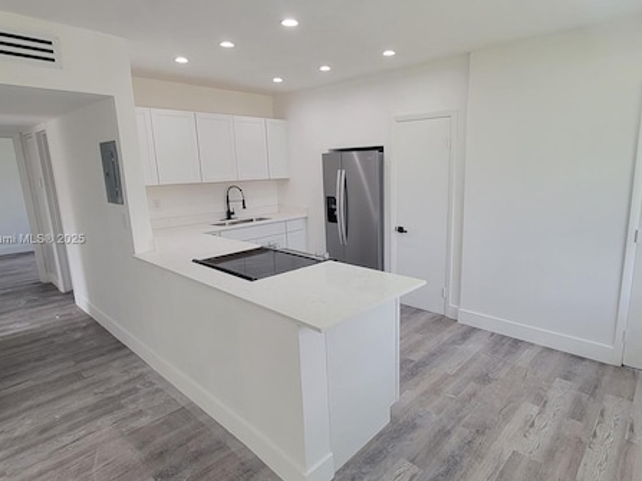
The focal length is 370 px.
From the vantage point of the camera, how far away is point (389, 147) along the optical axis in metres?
3.96

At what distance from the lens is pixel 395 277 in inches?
83.6

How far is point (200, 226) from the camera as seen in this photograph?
4.61 meters

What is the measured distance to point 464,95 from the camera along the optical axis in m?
3.30

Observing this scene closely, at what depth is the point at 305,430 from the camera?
176 cm

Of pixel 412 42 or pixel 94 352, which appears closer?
pixel 412 42

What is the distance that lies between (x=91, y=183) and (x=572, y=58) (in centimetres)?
407

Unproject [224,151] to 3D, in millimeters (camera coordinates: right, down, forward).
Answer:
(-1104, -1053, 4566)

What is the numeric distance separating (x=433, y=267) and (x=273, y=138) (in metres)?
2.68

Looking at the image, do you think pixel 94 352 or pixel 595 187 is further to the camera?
pixel 94 352

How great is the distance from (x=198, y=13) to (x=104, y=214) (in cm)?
193

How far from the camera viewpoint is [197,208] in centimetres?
484

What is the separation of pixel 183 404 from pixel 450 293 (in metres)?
2.56

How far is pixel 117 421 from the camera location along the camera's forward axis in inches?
99.3

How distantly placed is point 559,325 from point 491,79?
7.06 ft

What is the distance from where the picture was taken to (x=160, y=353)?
3.03 m

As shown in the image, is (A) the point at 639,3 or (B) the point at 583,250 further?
(B) the point at 583,250

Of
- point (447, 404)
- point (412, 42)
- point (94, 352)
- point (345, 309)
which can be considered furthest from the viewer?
point (94, 352)

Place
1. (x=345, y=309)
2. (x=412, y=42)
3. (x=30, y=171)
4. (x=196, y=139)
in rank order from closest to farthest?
(x=345, y=309) < (x=412, y=42) < (x=196, y=139) < (x=30, y=171)

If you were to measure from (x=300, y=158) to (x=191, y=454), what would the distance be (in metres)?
3.67

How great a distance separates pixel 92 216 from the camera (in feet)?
12.1

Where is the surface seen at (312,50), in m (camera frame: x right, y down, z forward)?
(-0.05, -1.58, 3.14)

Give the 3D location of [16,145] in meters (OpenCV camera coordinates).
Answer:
(-3.87, -1.22, 5.27)
